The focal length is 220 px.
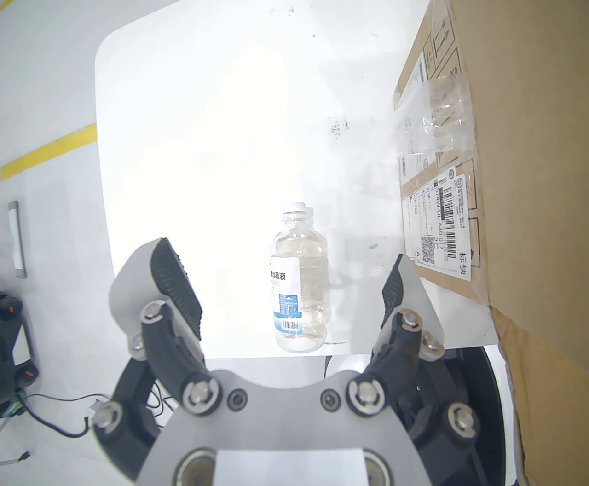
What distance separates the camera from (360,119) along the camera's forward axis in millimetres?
291

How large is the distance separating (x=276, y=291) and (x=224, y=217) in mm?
147

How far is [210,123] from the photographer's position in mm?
330

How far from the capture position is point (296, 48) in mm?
300

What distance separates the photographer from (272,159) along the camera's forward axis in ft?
1.035

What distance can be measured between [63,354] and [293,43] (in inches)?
76.78

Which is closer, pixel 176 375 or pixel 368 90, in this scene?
pixel 176 375

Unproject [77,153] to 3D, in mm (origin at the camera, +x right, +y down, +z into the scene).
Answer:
(-1281, -564, 1255)

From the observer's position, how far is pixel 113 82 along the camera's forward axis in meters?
0.358

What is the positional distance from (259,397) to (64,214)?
6.114ft

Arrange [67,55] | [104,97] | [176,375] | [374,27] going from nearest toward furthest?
[176,375] → [374,27] → [104,97] → [67,55]

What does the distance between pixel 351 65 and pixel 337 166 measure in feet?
0.460

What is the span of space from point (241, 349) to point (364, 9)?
1.728ft

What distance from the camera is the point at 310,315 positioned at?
0.257 m

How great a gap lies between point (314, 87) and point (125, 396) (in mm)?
367

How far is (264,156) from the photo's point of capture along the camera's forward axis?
0.317m

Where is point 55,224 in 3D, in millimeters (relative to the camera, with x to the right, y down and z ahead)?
(-1469, -133, 1298)

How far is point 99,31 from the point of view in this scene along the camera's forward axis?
103.4cm

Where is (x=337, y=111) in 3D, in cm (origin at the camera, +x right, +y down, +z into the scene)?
(6.8, -18.4, 29.5)

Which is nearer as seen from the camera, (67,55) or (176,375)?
(176,375)

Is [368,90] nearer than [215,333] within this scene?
Yes

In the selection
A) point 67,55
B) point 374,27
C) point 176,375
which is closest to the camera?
point 176,375

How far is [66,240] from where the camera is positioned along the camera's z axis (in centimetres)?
128.6
